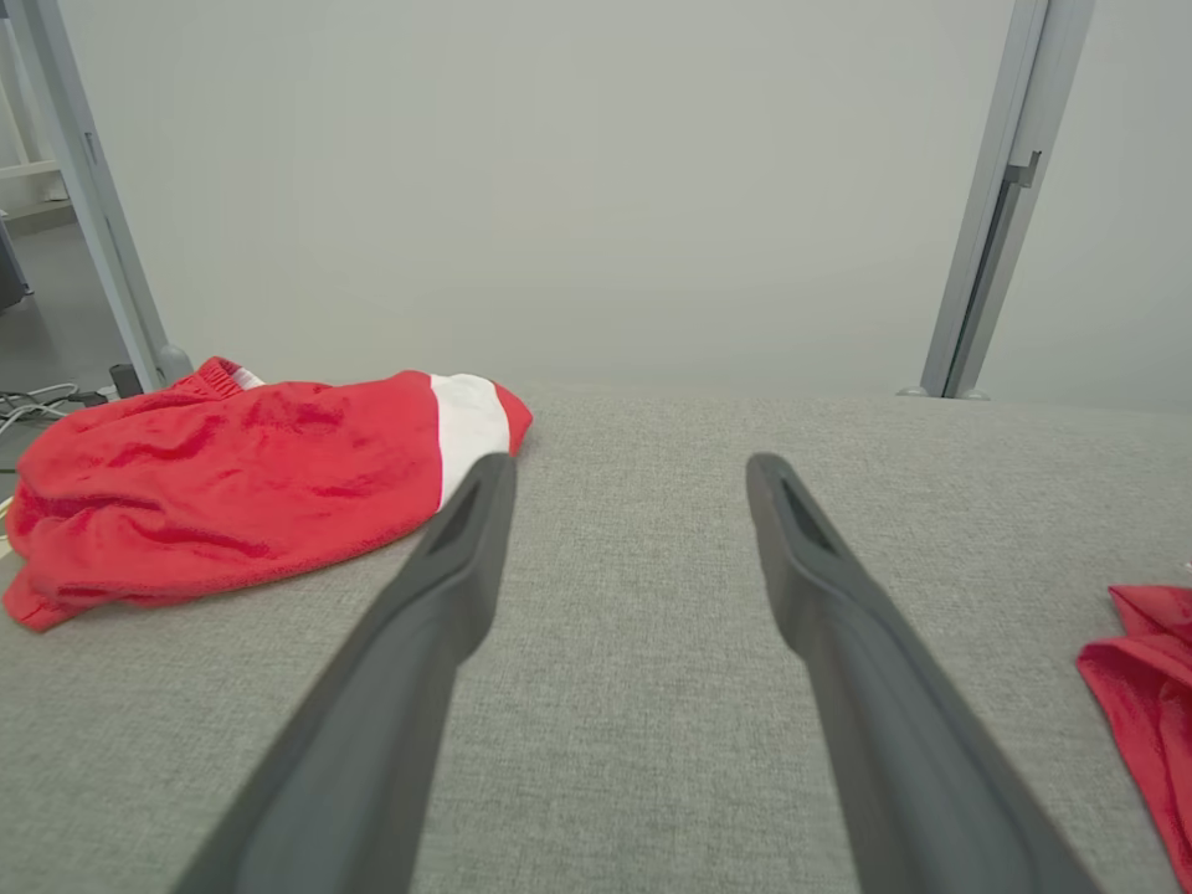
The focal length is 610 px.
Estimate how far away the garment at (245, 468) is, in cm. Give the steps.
True size ≈ 26.0 cm
Endpoints: (7, 526), (520, 402)
Size in pixels = √((520 − 7)² + (526 − 402)²) = 528 px
Depth = focal length × true size / size in pixels = 610 × 26.0 / 528 = 30.0 cm
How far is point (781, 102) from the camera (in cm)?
59.0
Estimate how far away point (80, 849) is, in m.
0.168
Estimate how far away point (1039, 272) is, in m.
0.646
